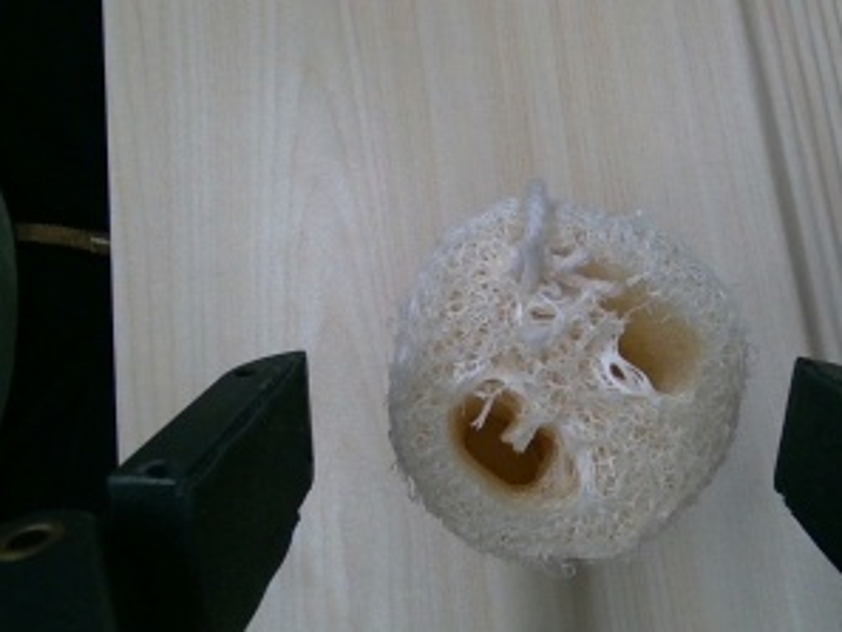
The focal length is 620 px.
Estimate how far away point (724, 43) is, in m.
0.191
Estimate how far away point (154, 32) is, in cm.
20.6
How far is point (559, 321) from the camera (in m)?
0.098
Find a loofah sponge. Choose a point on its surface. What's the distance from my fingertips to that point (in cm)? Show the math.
Where the fingertips would meet: at (532, 375), depth ≈ 11.2 cm
Loofah sponge: at (565, 372), depth ≈ 9.9 cm
Ahead = object depth − fingertip depth = 9.9 − 11.2 = -1.3 cm
Right of the fingertips ≈ 0.4 cm
Down from the fingertips ≈ -0.1 cm
Distance = √(ahead² + right² + down²) = √((-1.3)² + 0.4² + (-0.1)²) = 1.4 cm
